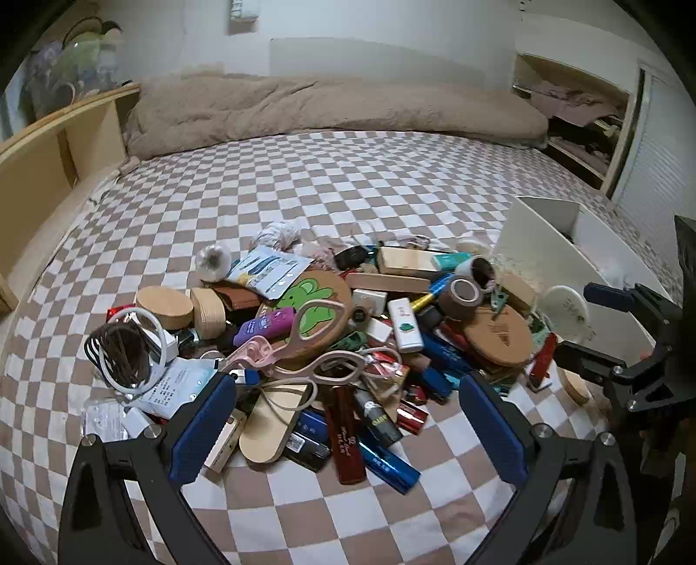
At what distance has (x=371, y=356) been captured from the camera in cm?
22.0

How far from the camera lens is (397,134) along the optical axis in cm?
84.1

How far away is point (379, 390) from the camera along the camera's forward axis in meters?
0.208

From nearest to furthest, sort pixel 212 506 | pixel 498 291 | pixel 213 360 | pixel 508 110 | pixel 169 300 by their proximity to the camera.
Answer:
pixel 212 506, pixel 213 360, pixel 169 300, pixel 498 291, pixel 508 110

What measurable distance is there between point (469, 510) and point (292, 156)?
77.8 cm

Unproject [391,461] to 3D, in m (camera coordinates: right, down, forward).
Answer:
(0.038, 0.134, 0.188)

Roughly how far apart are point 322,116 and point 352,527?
1043mm

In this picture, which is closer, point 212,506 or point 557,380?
point 212,506

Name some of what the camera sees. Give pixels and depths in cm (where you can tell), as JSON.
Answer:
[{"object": "coiled cable", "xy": [123, 351]}, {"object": "beige duvet", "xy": [331, 109], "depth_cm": 78.6}]

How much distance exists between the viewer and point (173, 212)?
1.419ft

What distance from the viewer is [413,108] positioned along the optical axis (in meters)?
0.810

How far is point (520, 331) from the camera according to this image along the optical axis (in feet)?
0.839

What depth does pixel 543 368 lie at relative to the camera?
23.8cm

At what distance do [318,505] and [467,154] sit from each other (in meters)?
1.022

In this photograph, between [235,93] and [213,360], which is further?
[235,93]

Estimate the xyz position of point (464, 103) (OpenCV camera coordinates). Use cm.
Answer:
(51.1, -83.5, 83.5)

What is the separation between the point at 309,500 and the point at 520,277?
0.383m

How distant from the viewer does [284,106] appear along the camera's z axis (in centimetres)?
74.5
